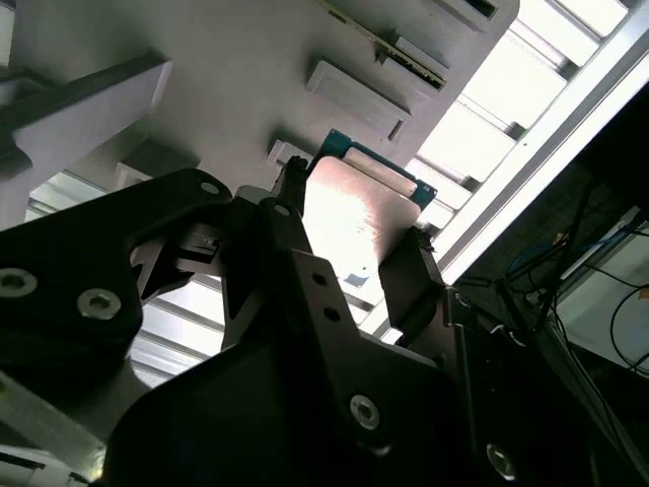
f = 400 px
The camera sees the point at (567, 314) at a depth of 123 cm.
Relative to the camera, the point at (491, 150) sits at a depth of 24 cm.
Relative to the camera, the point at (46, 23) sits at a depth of 20 cm.
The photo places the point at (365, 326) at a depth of 32 cm.
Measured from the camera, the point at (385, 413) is 6 cm away.
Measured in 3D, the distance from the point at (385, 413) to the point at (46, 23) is 25 cm.
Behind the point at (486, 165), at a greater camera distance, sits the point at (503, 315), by 98 cm.
